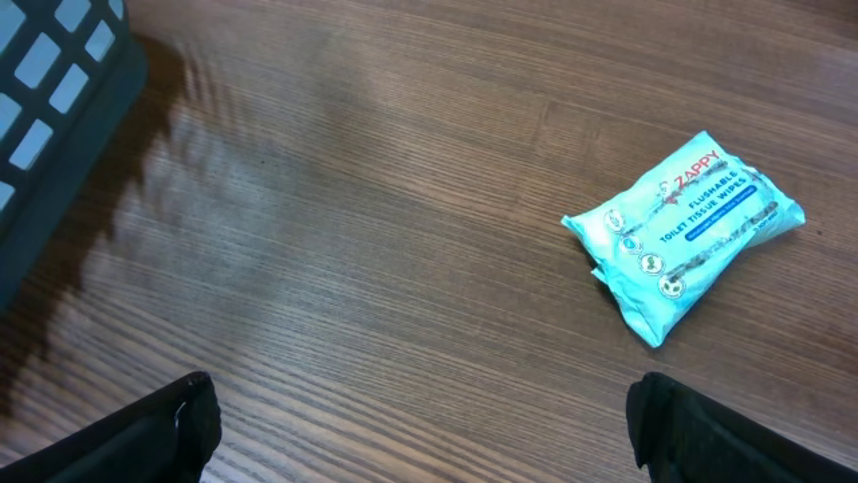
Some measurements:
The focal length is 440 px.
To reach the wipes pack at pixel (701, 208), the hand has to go right.
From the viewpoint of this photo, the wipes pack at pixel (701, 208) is 24 centimeters away.
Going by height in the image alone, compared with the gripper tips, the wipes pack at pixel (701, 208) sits higher.
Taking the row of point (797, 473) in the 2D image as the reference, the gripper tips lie above it.
